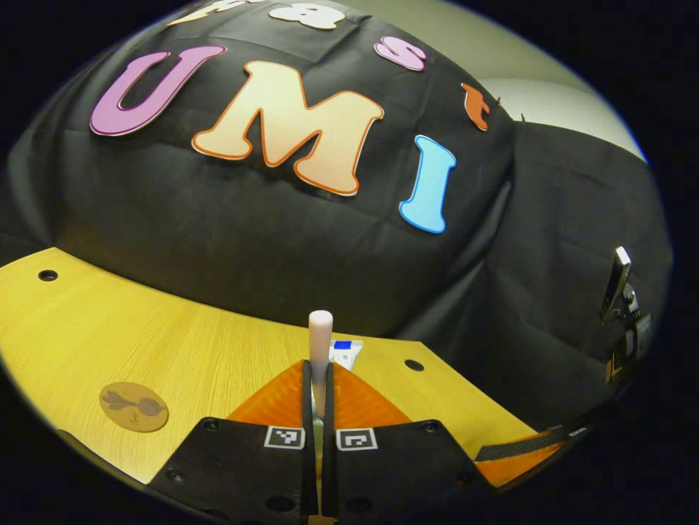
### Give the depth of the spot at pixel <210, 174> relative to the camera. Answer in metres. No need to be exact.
0.36 m

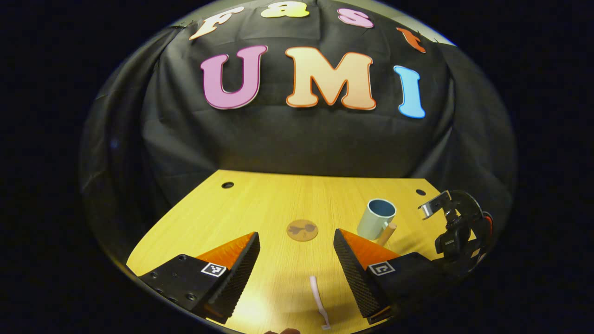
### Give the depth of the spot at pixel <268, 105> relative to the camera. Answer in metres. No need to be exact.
0.48 m

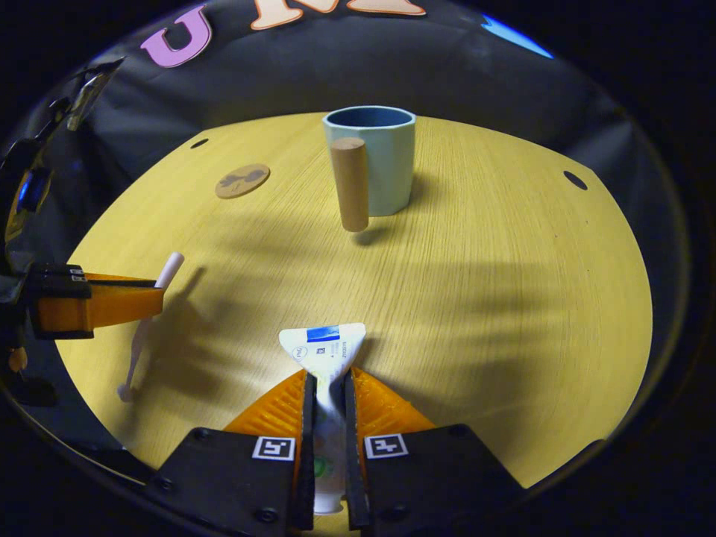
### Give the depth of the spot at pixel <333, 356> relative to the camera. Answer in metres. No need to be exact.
0.13 m

